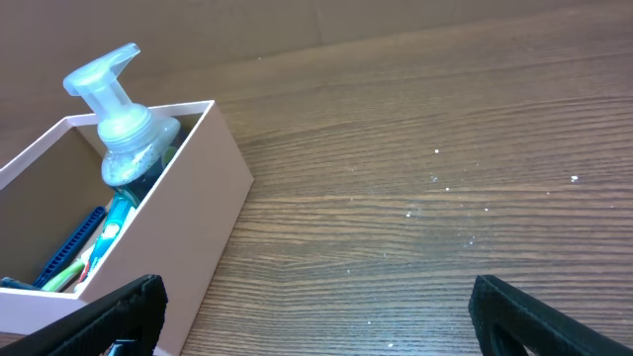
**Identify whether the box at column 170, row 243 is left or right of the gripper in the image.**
Left.

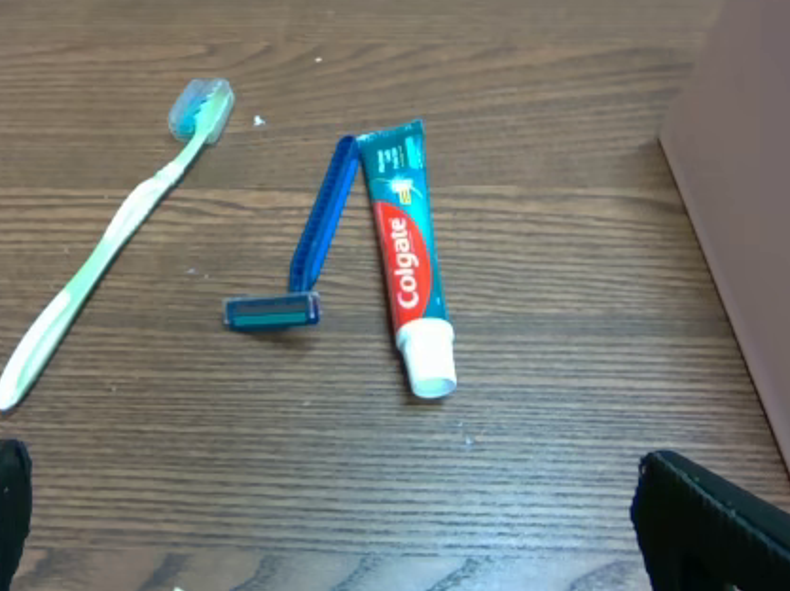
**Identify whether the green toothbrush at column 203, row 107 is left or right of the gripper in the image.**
Left.

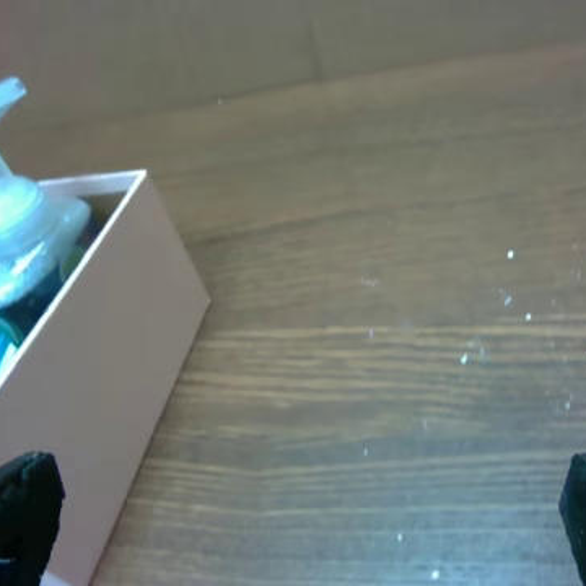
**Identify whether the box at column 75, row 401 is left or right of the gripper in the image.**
Left.

